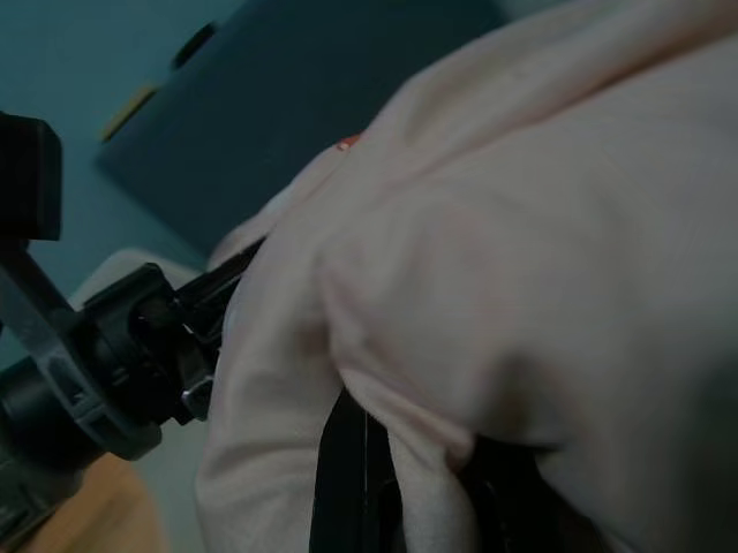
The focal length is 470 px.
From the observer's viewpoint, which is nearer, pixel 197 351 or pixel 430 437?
pixel 430 437

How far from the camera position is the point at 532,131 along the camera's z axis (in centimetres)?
7.7

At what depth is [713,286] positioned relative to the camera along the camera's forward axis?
60 millimetres

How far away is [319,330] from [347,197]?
2.6 centimetres

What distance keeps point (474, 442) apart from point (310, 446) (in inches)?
1.54

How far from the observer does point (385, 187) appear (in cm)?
8.5

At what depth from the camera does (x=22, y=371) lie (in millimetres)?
142

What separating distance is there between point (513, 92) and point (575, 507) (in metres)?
0.07

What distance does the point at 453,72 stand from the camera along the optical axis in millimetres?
92

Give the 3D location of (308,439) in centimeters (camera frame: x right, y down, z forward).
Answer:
(-1.2, 3.4, 9.3)

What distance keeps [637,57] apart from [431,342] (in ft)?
0.18

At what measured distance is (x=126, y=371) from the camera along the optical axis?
0.14 metres

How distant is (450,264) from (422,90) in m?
0.05

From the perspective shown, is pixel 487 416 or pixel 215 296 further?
pixel 215 296

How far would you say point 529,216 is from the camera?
0.208 ft

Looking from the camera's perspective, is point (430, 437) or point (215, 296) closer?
point (430, 437)

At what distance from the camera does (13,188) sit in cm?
13.1

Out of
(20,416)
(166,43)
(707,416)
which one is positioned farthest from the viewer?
(166,43)

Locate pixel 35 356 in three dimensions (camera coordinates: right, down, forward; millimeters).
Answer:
(-95, 24, 132)

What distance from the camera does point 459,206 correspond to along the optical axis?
0.223 ft

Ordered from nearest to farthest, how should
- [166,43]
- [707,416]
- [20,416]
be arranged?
1. [707,416]
2. [20,416]
3. [166,43]

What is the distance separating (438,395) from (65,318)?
11.9cm

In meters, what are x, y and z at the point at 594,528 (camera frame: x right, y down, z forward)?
(0.031, 0.035, 0.063)
